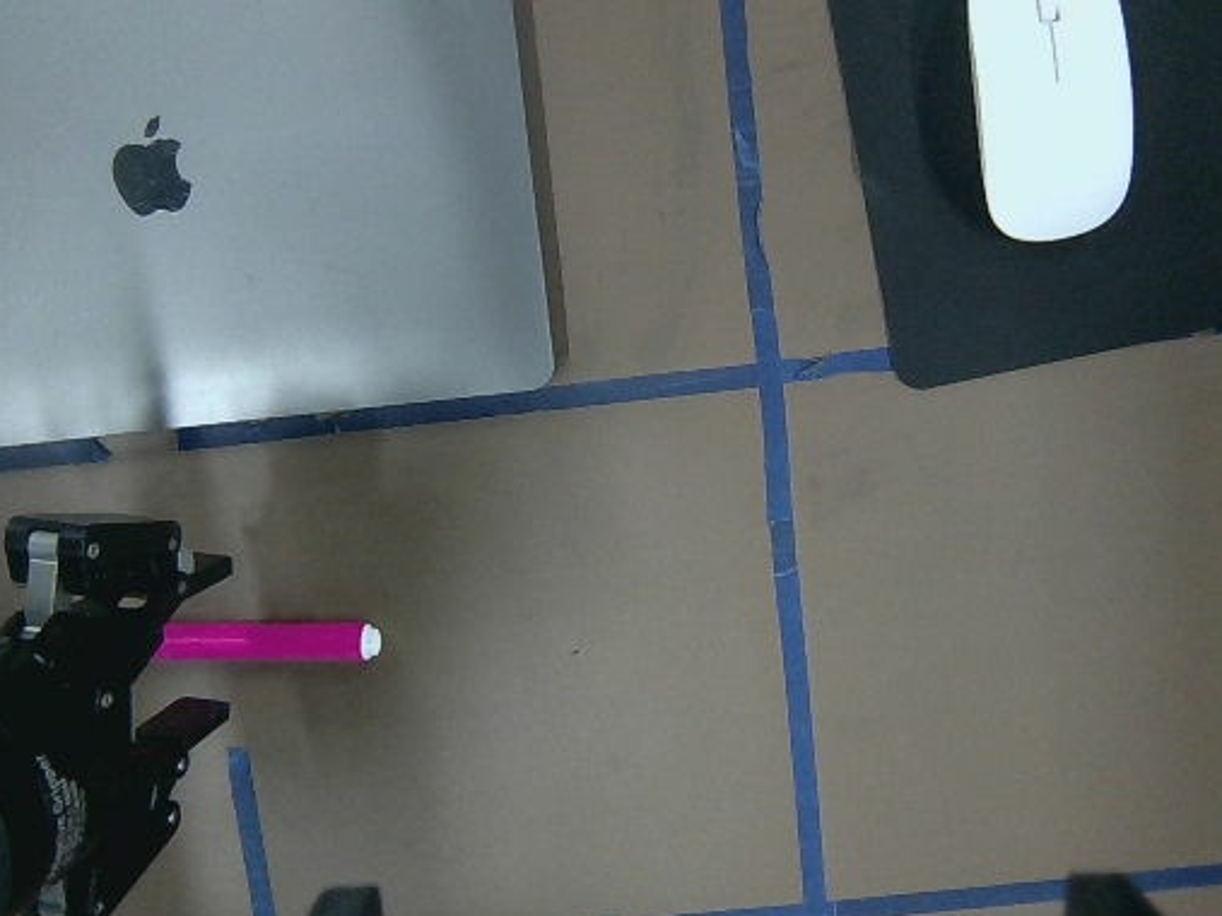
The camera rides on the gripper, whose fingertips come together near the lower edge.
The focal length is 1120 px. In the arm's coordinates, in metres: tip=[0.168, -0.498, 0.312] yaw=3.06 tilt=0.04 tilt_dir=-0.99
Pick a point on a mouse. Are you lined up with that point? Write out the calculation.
Mouse: at (1044, 6)
Spot straight below the gripper: (683, 577)
Gap right in the image ≈ 0.139 m
Gap up in the image ≈ 0.218 m
Image right, in the arm's axes = (cos(yaw), sin(yaw)) = (cos(3.06), sin(3.06)) = (-0.997, 0.082)
Image up, in the arm's axes = (-sin(yaw), cos(yaw)) = (-0.082, -0.997)
Move = gap right · image right + gap up · image up = 0.139 · (-0.997, 0.082) + 0.218 · (-0.082, -0.997) = (-0.156, -0.206) m
Goal = tip + move = (0.168, -0.498) + (-0.156, -0.206) = (0.012, -0.704) m
Length of the move = √((-0.156)² + (-0.206)²) = 0.258 m
Lined up (within 0.02 m)? 0.258 ≥ 0.02, so no
